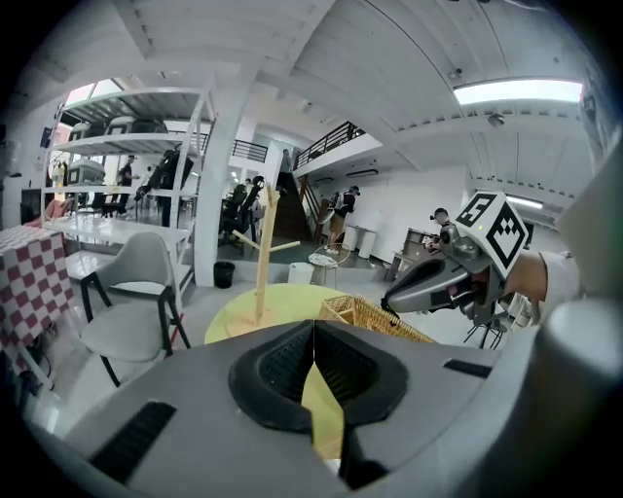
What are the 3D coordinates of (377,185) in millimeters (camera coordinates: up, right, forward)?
(1800, 1871, 3851)

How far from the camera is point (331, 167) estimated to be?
4.134 m

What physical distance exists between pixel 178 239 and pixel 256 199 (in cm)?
149.7

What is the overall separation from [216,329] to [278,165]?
11.980 ft

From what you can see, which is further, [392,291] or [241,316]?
[241,316]

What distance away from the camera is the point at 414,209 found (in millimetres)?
2956

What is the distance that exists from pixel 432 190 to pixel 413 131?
55.98 inches

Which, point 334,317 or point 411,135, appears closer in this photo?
point 334,317

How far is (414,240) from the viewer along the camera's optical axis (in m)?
2.852

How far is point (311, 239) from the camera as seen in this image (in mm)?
4230

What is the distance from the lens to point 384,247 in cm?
361.2

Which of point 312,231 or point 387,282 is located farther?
point 312,231

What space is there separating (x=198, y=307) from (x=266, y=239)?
1439 mm

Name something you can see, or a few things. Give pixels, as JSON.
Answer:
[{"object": "grey chair", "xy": [136, 292]}, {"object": "box", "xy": [376, 315]}]

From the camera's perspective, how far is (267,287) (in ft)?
1.843

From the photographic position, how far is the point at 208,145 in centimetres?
110.4

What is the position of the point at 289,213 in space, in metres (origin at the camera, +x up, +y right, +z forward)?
(1.118, -0.738, 4.697)

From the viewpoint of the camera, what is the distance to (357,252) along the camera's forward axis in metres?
4.172
